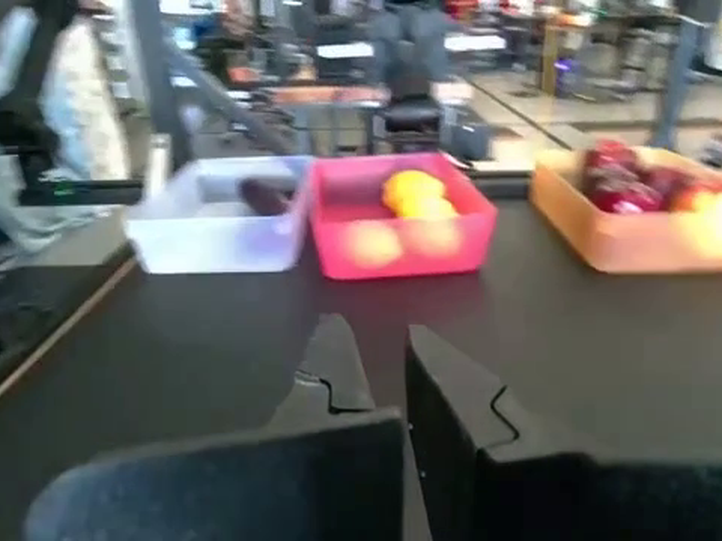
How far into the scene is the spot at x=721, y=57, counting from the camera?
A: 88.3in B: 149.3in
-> B
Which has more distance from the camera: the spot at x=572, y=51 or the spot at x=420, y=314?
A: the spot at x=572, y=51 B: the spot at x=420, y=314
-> A
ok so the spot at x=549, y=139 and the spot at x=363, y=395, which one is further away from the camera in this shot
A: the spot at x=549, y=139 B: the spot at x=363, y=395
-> A
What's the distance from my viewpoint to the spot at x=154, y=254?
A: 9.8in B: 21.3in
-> B
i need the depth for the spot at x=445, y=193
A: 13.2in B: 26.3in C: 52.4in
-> B
